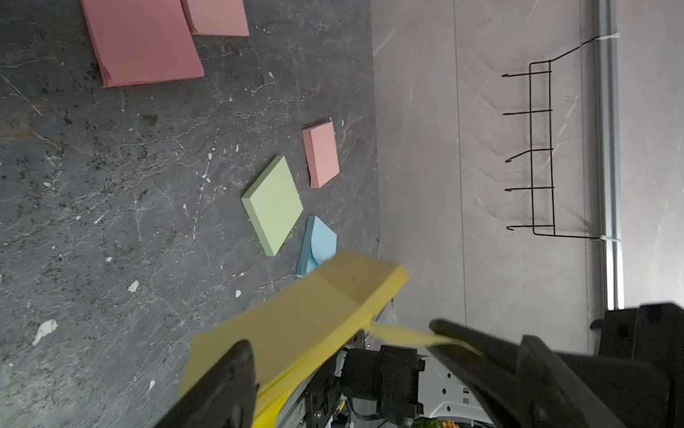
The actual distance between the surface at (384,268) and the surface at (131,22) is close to 24.3 cm.
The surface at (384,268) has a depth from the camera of 13.9 cm.
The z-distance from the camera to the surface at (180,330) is 31.4 cm.
